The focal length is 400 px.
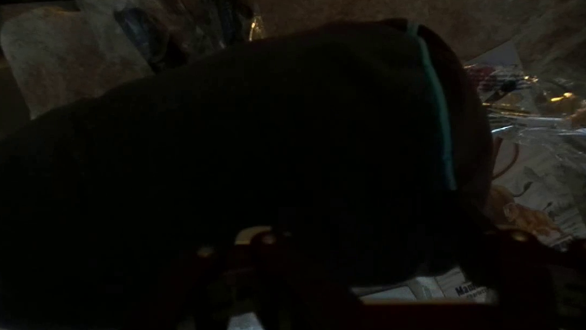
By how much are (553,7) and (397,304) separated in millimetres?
336

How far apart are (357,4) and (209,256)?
0.28 metres

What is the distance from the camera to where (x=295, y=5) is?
341 mm

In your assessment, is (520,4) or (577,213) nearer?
(520,4)

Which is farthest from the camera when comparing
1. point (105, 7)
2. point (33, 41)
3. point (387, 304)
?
point (33, 41)

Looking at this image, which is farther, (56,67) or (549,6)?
(56,67)

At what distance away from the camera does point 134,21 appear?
0.972 ft

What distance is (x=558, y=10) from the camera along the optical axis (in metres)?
0.32

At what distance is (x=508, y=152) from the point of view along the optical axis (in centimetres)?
36.2

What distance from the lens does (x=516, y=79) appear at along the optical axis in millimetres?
339

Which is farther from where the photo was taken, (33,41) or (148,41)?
(33,41)

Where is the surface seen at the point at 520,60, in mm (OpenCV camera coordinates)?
(194, -90, 336)

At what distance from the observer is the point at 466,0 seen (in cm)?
32.6

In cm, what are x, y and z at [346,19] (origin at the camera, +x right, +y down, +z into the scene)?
(4.6, -12.6, 34.0)

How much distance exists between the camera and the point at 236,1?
326 millimetres

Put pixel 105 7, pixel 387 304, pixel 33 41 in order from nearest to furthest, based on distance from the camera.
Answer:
pixel 387 304 < pixel 105 7 < pixel 33 41

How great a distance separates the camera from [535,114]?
0.35m

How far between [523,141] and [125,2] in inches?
13.91

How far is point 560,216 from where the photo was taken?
1.245 ft

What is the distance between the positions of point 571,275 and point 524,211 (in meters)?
0.33

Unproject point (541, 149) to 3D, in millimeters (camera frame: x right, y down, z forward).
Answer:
(227, -14, 359)

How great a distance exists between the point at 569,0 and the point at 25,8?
483 mm

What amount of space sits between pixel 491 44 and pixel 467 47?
0.02m
